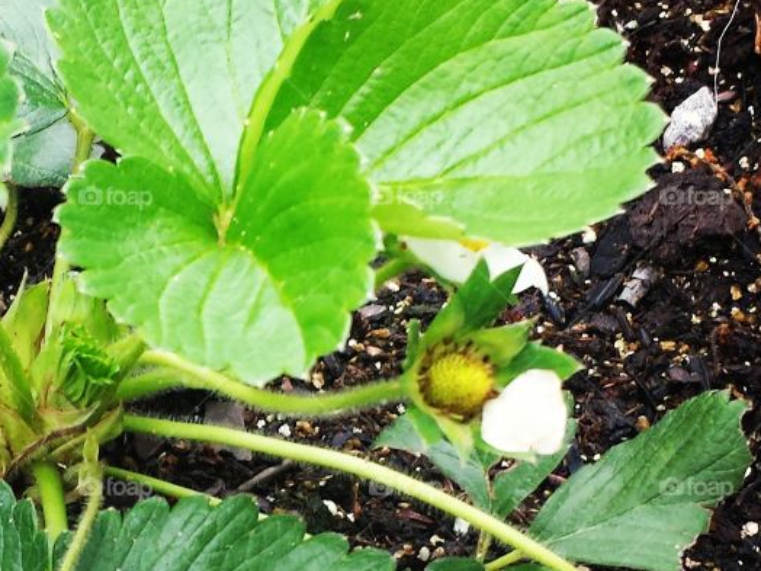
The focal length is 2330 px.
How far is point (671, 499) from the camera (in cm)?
41.9
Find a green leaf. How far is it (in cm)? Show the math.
Position in the image: (479, 105)
Edges: (70, 83), (649, 162)
Size in pixels = √((649 − 70)² + (162 − 83)²) = 584 px
Physical size ≈ 9.5 cm
Distance from the camera = focal length × physical size ÷ size in pixels = 2330 × 9.5 ÷ 584 = 37.9 cm
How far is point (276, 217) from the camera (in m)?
0.36
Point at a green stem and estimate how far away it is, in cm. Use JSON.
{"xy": [410, 491], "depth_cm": 38.9}
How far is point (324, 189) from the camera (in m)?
0.35
